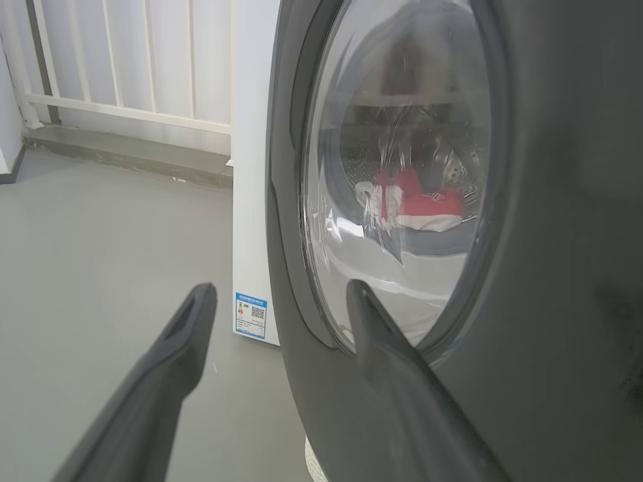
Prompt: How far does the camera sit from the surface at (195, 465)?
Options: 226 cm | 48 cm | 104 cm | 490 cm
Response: 48 cm

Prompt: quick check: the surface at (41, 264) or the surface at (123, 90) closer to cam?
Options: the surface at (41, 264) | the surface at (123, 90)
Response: the surface at (41, 264)

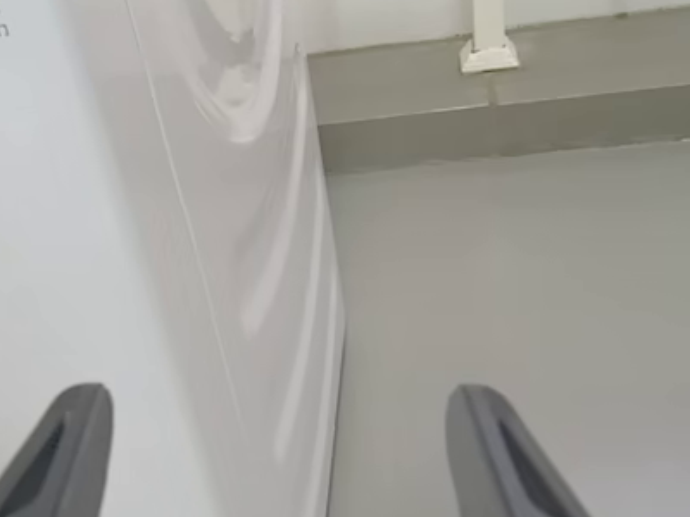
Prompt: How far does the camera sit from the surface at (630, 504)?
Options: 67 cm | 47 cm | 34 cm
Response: 67 cm

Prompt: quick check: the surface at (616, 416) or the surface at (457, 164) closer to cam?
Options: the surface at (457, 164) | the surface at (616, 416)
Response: the surface at (616, 416)

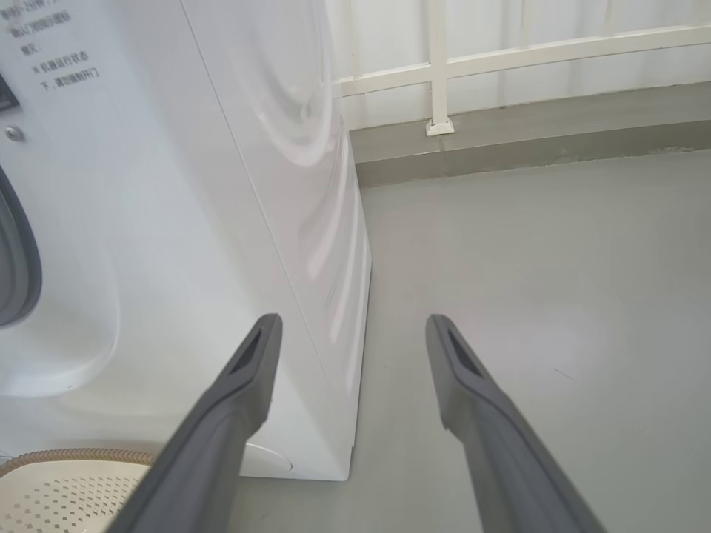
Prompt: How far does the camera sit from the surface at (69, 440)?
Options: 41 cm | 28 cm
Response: 41 cm

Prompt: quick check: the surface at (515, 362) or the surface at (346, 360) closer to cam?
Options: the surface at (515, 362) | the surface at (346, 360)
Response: the surface at (346, 360)

